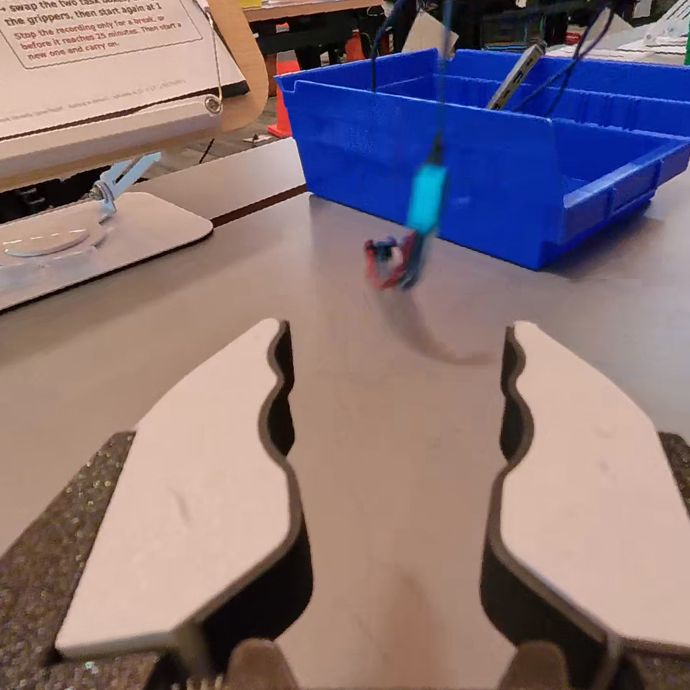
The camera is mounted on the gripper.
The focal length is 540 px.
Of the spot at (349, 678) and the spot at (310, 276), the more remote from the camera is the spot at (310, 276).
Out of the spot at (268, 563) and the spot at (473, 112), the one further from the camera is the spot at (473, 112).
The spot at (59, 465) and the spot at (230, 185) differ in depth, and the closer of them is the spot at (59, 465).
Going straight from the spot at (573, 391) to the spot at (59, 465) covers 243 millimeters.
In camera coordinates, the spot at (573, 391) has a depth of 95 millimeters.
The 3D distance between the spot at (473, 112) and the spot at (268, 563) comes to 332 millimeters.
